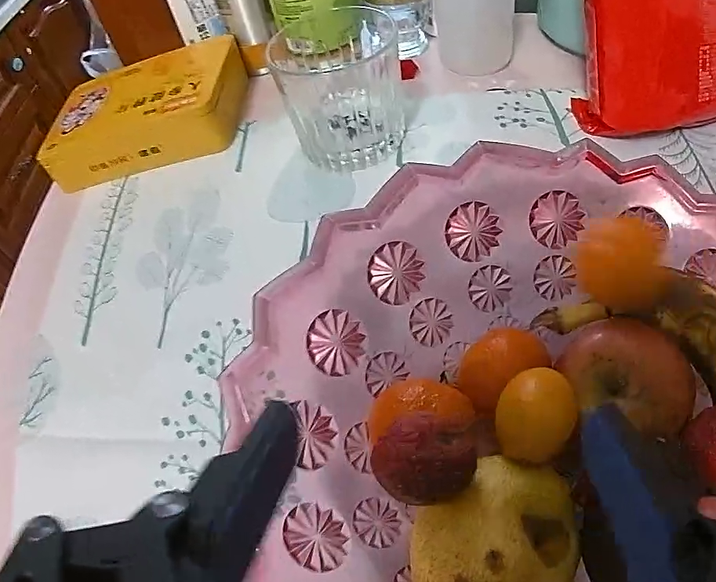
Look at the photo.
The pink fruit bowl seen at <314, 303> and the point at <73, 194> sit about 31.1 cm from each other.
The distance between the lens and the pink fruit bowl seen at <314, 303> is 21.0 cm.
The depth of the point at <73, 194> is 37.9 cm.
